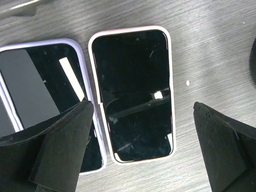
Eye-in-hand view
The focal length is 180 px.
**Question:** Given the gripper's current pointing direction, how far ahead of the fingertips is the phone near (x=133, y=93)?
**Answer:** 2.5 cm

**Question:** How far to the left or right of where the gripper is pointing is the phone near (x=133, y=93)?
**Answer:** 1.0 cm to the left

